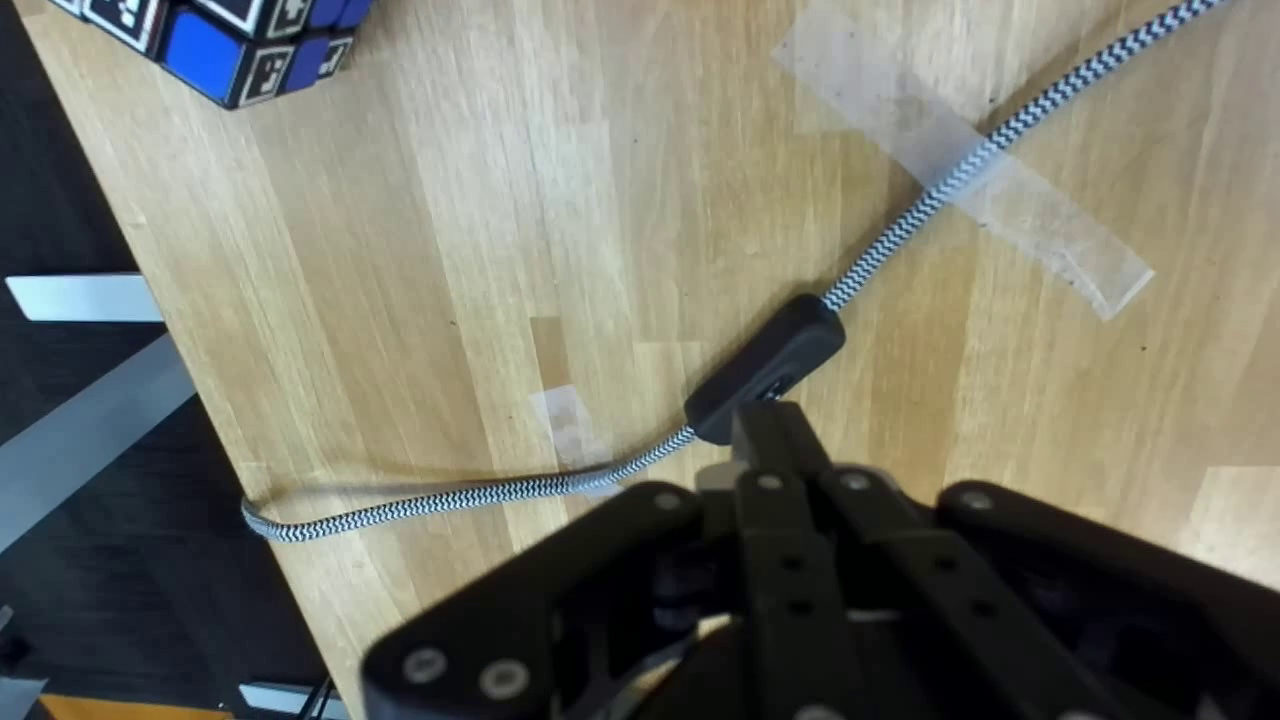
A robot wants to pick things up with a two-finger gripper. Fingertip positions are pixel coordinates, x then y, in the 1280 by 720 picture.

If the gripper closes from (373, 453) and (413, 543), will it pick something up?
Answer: Yes

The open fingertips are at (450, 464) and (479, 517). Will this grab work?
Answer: Yes

